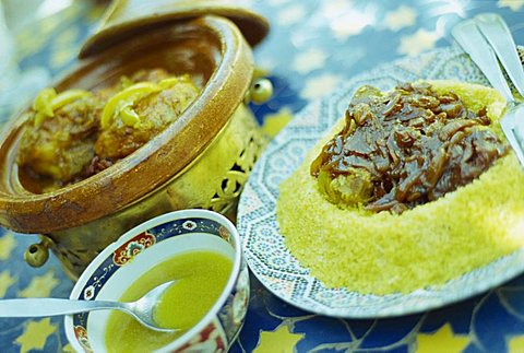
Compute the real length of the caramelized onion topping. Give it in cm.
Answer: ~13.8 centimetres
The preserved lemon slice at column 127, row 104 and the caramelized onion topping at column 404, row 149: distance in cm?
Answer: ~25.2 centimetres
